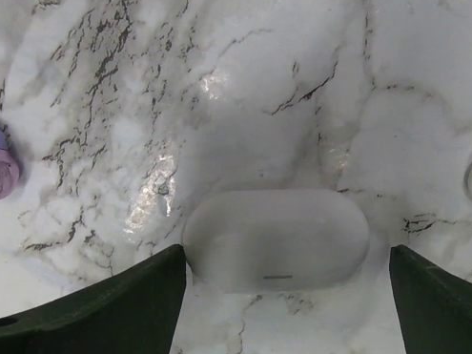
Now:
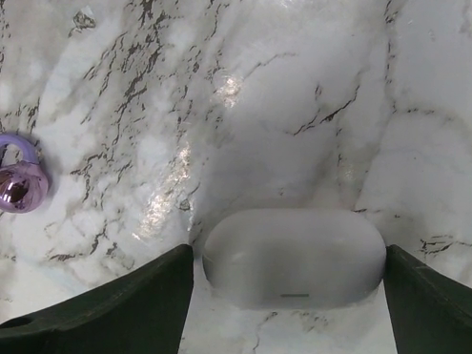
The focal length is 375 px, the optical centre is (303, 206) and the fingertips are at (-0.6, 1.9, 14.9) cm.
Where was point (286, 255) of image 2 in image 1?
[267, 236]
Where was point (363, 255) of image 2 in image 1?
[347, 235]
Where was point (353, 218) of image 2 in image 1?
[336, 199]
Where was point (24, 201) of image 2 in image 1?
out of view
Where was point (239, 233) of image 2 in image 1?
[220, 216]
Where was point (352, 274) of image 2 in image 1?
[336, 255]
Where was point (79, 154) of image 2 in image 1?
[50, 138]
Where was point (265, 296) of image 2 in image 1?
[249, 279]
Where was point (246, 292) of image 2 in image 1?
[229, 276]
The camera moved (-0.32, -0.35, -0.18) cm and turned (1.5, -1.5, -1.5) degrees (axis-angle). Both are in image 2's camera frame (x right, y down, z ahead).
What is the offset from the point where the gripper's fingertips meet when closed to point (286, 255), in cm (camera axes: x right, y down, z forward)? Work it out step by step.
Same point in image 1: (267, 236)
Lens distortion: small
With the camera's turn undone = (267, 236) rotated by (-1.5, 1.5, 1.5) degrees = (276, 245)
Disparity in x = 276 - 286 = -10 px
Pixels from centre = 276 - 303 = -27 px
Depth = (focal length * move right - pixels from centre * move ahead) / disparity = (375 * (-0.32) - (-27) * (-0.18)) / (-10) = (-120 - 4.86) / (-10) = -124.86 / (-10) = 12.5 cm
Right of the camera = (x - centre x) * depth / focal length = (286 - 303) * 12.5 / 375 = -0.6 cm
Down from the camera = (y - centre y) * depth / focal length = (255 - 206) * 12.5 / 375 = 1.6 cm
Offset = (right, down, depth) - fingertips = (-0.6, 1.6, 12.5) - (-0.6, 1.9, 14.9) = (0.0, -0.3, -2.4) cm
Is that point where the fingertips would close? no
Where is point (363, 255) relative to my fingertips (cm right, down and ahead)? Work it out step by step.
Same point in image 1: (347, 235)
Lens distortion: small
With the camera's turn undone = (347, 235) rotated by (-1.5, 1.5, 1.5) degrees = (356, 246)
Disparity in y = 246 - 255 = -9 px, too small to triangulate
Depth ~ 13.1 cm
Right of the camera = (x - centre x) * depth / focal length = (363 - 303) * 13.1 / 375 = 2.1 cm
Down from the camera = (y - centre y) * depth / focal length = (255 - 206) * 13.1 / 375 = 1.7 cm
Offset = (right, down, depth) - fingertips = (2.1, 1.7, 13.1) - (-0.6, 1.9, 14.9) = (2.7, -0.2, -1.8) cm
Is that point where the fingertips would close? maybe
